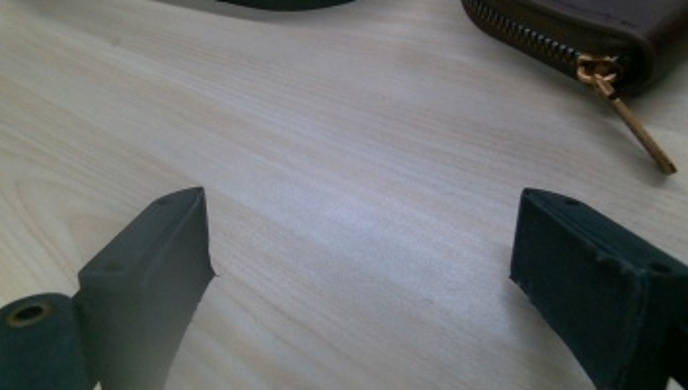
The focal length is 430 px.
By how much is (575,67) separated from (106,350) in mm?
135

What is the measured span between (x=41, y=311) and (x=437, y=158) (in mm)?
108

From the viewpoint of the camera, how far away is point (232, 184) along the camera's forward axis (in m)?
0.148

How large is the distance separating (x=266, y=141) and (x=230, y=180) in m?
0.019

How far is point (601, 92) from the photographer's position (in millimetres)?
119

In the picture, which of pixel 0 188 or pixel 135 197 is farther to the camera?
pixel 0 188

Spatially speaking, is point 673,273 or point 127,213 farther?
point 127,213

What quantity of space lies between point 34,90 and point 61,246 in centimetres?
10.0

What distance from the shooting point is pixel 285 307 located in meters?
0.124

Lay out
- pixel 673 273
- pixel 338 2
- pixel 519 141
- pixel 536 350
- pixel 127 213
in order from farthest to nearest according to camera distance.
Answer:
pixel 338 2, pixel 127 213, pixel 519 141, pixel 536 350, pixel 673 273

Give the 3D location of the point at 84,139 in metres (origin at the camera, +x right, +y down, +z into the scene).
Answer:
(-0.112, -0.024, 0.177)

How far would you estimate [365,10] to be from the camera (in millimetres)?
171

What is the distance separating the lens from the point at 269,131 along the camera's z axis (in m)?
0.155

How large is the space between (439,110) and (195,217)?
0.298 ft

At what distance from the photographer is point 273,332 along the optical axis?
0.122 m

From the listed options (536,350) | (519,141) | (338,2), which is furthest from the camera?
(338,2)

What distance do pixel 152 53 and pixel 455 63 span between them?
0.448 feet

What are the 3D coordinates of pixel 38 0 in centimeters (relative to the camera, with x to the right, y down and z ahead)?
(-18.4, -11.7, 24.1)

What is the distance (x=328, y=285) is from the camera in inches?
4.89

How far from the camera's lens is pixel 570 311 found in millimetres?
78

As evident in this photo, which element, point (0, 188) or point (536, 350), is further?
point (0, 188)

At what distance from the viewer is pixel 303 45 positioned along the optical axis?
0.559 ft

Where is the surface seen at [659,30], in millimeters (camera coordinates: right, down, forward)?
(79, -41, 109)
